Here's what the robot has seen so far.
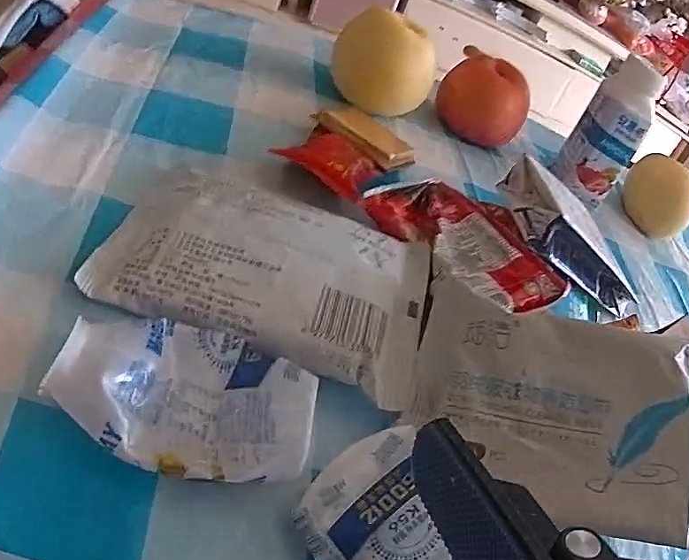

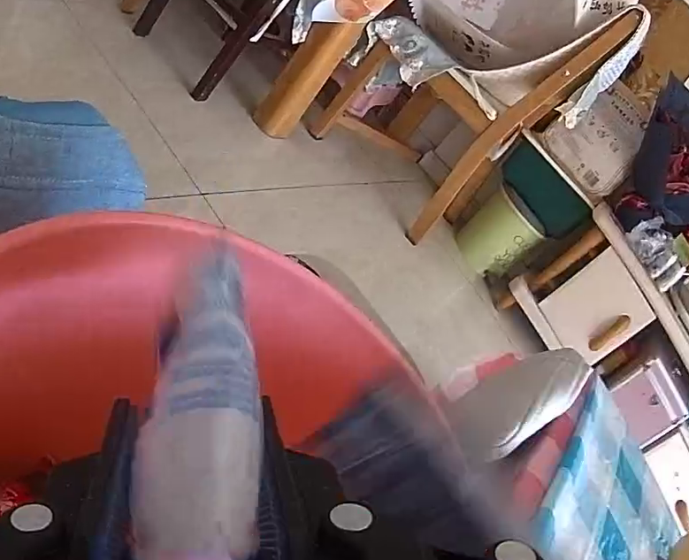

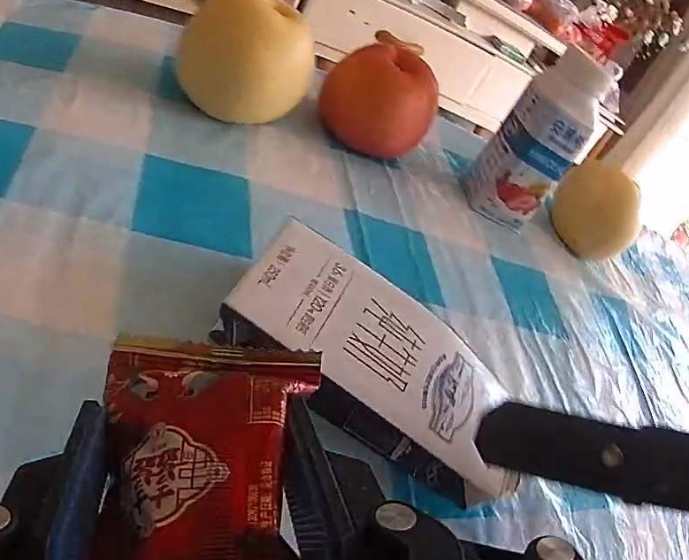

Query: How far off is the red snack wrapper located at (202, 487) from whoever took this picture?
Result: approx. 4.0 in
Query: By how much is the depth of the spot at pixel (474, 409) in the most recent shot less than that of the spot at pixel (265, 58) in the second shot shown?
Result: 60.1 in
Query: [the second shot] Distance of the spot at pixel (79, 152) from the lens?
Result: approx. 9.9 in
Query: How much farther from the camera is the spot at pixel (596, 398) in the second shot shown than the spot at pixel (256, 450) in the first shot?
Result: 13.3 in
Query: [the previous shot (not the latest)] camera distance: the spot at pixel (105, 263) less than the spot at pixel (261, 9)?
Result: yes
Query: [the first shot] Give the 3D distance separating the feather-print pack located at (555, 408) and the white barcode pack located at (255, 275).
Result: approx. 5.3 in
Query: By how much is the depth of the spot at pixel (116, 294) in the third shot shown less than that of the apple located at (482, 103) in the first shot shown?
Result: 8.2 in
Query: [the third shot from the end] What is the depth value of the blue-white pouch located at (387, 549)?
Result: approx. 6.6 in
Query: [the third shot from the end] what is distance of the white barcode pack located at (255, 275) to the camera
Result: approx. 8.6 in
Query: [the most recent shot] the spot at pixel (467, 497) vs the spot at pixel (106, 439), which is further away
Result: the spot at pixel (467, 497)
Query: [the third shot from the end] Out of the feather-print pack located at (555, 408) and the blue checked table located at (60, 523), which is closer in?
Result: the blue checked table
